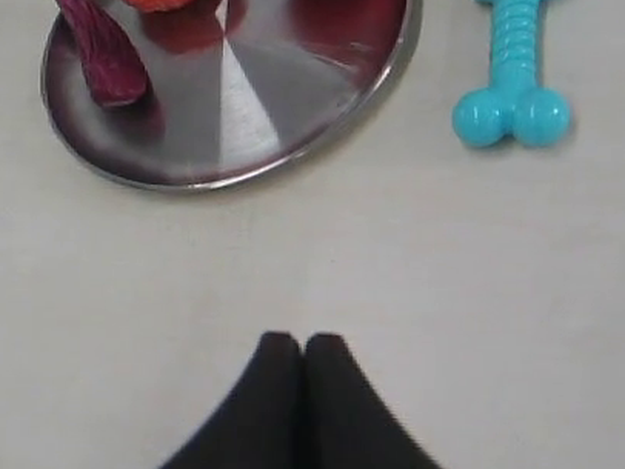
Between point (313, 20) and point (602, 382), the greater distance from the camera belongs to point (313, 20).
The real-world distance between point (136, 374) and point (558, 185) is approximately 25 centimetres.
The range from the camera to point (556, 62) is 43 centimetres.
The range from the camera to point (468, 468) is 35 centimetres.
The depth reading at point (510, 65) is 41 centimetres.
